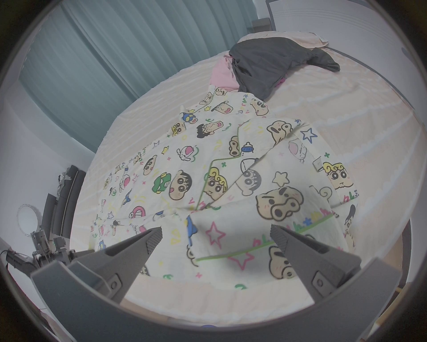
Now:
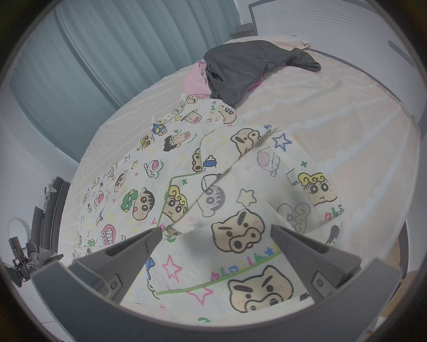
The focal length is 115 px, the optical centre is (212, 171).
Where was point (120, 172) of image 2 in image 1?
[148, 156]
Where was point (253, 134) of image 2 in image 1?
[286, 126]
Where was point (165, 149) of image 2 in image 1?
[198, 136]
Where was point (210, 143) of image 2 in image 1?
[248, 131]
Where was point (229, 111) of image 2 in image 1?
[262, 105]
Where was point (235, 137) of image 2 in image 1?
[270, 127]
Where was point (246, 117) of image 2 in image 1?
[276, 111]
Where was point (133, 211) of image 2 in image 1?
[169, 192]
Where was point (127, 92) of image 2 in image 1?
[144, 84]
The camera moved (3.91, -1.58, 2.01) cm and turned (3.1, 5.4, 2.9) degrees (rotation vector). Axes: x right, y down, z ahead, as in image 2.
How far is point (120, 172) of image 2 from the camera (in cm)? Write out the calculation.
In image 1: (148, 156)
Lens distortion: too large to triangulate
Depth ≈ 24.1 cm
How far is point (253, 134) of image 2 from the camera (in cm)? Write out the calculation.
In image 1: (286, 126)
Lens distortion: too large to triangulate
Depth ≈ 14.5 cm
